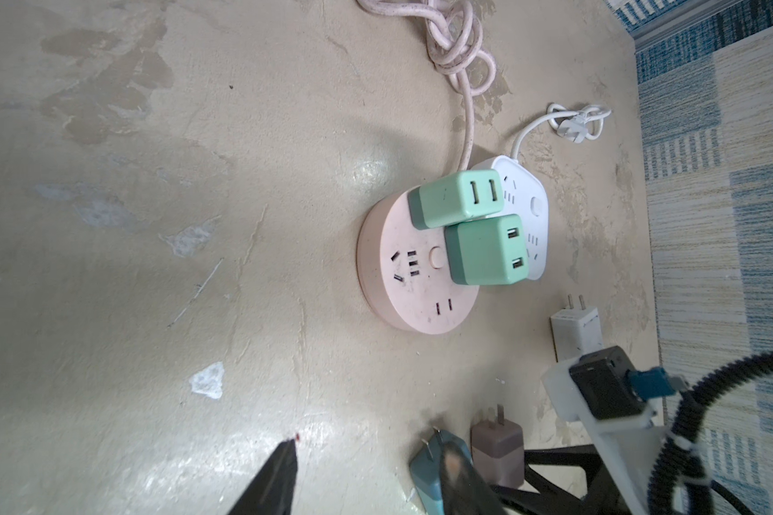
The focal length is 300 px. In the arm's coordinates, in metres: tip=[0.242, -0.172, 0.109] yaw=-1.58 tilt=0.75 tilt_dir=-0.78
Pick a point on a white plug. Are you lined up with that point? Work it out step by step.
White plug: at (577, 329)
Going straight down, the gripper lands at: (274, 352)
Error right in the picture ≈ 0.315 m
Error up in the picture ≈ -0.018 m, ignoring height (the point only appears above the landing spot because of the viewpoint)
Picture right, in the arm's axes = (cos(yaw), sin(yaw)) = (cos(-1.58), sin(-1.58)) = (-0.009, -1.000)
Picture up, in the arm's axes = (-sin(yaw), cos(yaw)) = (1.000, -0.009)
Move = error right * picture right + error up * picture up = 0.315 * (-0.009, -1.000) + (-0.018) * (1.000, -0.009) = (-0.021, -0.315) m
Goal = tip + move = (0.242, -0.172) + (-0.021, -0.315) = (0.221, -0.487) m
Length of the move = sqrt((-0.021)^2 + (-0.315)^2) = 0.316 m
Lined up (within 0.02 m)? 0.316 >= 0.02, so no
